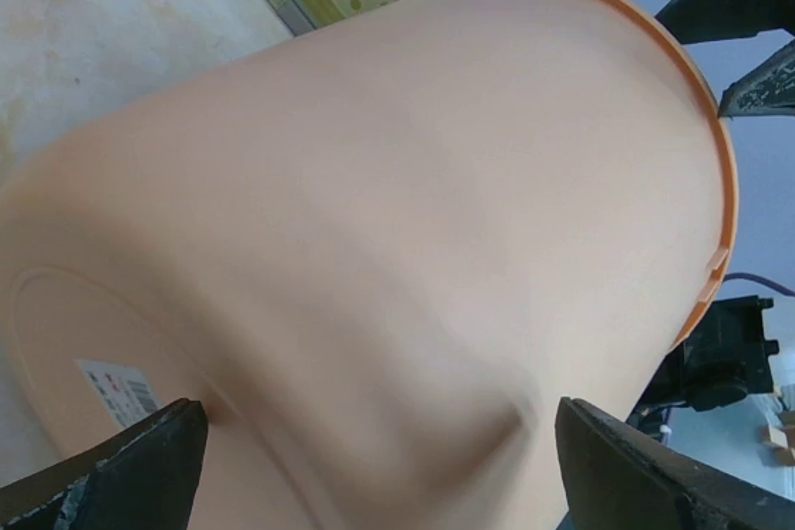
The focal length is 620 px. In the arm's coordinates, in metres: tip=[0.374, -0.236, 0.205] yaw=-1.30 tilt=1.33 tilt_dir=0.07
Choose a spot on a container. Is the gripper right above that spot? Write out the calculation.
Container: pixel (379, 242)
Going straight down, the gripper lands at: (378, 415)
Gap right in the image ≈ -0.015 m
Gap up in the image ≈ 0.034 m
Image right, in the arm's axes = (cos(yaw), sin(yaw)) = (cos(-1.30), sin(-1.30)) = (0.267, -0.964)
Image up, in the arm's axes = (-sin(yaw), cos(yaw)) = (0.964, 0.267)
Move = gap right × image right + gap up × image up = -0.015 × (0.267, -0.964) + 0.034 × (0.964, 0.267) = (0.029, 0.024) m
Goal = tip + move = (0.374, -0.236) + (0.029, 0.024) = (0.403, -0.212) m
Distance to move = √(0.029² + 0.024²) = 0.038 m
Lined up (within 0.02 m)? 0.038 ≥ 0.02, so no
